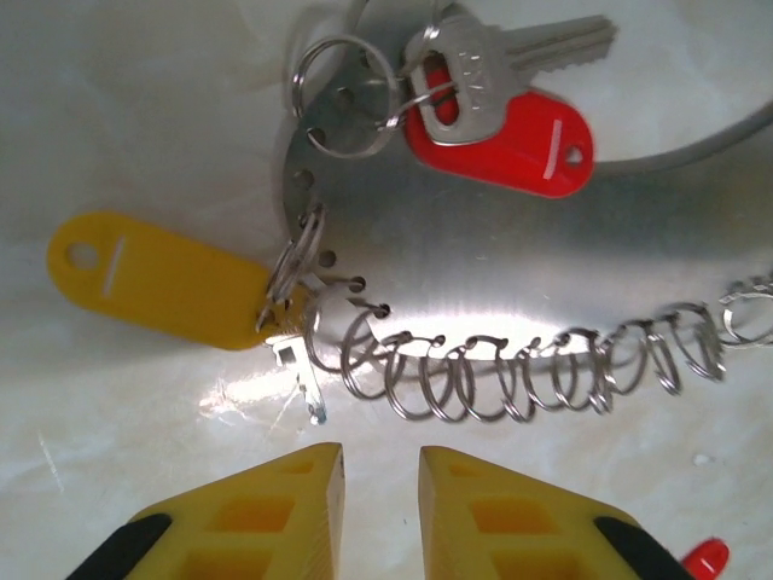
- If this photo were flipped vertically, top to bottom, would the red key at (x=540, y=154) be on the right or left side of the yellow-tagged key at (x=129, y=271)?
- Right.
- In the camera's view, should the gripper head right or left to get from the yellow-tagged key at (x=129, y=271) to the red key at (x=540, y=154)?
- Right.
